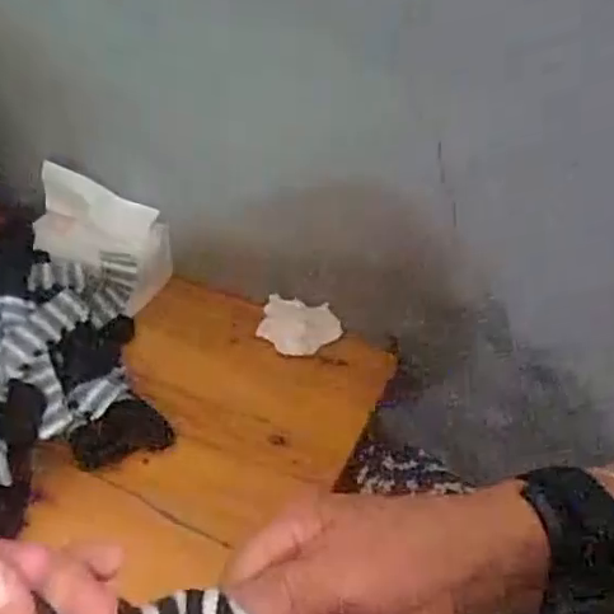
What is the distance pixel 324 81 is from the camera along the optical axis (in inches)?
21.21

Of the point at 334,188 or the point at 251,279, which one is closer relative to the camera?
the point at 334,188

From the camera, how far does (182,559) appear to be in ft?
1.901

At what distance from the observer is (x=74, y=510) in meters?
0.593

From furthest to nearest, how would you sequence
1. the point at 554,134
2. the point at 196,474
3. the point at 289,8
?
1. the point at 196,474
2. the point at 554,134
3. the point at 289,8

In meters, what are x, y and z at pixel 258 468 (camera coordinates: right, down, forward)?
(-0.041, 0.139, 0.627)

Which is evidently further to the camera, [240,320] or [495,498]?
[240,320]

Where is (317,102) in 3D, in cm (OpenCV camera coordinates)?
(0.8, -15.6, 56.6)

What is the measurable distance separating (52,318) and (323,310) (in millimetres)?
254

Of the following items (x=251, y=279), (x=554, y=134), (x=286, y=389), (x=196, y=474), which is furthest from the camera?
(x=251, y=279)

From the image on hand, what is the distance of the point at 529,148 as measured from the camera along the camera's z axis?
1.903 feet

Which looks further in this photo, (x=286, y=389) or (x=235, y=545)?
(x=286, y=389)

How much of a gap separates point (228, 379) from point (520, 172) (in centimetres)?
32.3

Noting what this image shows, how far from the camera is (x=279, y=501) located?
609mm

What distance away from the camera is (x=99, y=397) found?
2.094 feet

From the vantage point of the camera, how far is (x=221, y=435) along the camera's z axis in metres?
0.651

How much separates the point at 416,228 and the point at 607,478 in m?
0.343

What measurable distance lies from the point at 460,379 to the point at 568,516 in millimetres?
382

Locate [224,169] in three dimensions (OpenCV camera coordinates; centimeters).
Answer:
(-7.5, -12.4, 67.1)

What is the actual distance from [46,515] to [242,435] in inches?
6.85

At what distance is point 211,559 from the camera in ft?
1.899

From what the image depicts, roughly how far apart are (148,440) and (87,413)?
0.057 m

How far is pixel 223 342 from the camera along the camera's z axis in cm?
73.7
